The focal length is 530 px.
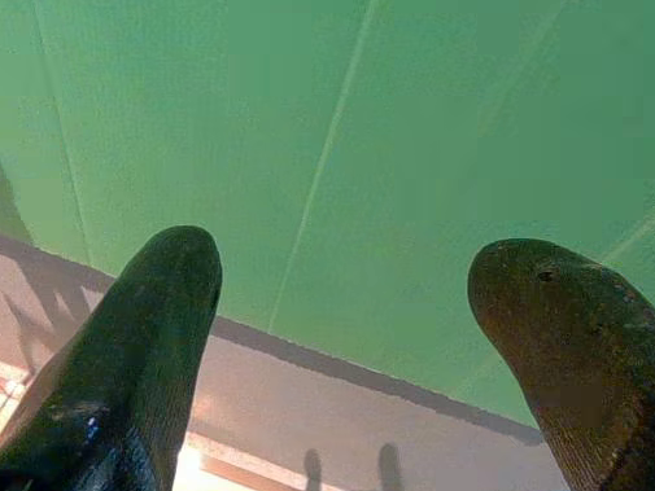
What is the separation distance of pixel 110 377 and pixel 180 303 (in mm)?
18

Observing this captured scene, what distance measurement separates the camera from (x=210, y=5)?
0.506ft

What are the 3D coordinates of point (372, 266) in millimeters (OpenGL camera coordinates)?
(19, -9, -222)

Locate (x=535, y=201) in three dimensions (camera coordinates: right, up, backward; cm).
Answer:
(6.9, 1.5, -17.5)

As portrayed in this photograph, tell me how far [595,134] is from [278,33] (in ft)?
0.323

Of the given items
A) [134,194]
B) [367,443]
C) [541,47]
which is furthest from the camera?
[367,443]

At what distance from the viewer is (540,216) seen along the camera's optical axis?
0.179 meters

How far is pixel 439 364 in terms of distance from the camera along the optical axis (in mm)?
265

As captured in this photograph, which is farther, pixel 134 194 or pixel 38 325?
pixel 38 325

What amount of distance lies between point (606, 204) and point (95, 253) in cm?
24.9

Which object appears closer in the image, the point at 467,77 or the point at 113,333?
the point at 113,333

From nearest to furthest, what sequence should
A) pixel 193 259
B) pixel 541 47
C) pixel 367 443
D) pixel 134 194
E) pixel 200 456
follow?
pixel 193 259 < pixel 541 47 < pixel 134 194 < pixel 367 443 < pixel 200 456

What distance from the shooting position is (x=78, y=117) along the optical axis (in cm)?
20.5

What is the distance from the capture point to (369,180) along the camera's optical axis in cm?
18.8

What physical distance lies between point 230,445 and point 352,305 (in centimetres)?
39.8

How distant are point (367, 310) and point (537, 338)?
0.167m

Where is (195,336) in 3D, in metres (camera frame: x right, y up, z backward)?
(-0.021, -0.014, -0.081)

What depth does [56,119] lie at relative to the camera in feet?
0.690

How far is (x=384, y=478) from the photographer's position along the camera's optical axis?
489 mm

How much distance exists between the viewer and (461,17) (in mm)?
138

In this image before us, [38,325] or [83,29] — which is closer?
[83,29]

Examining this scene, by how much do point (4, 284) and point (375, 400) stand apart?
0.950 ft

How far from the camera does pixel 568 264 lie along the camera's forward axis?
0.081 meters
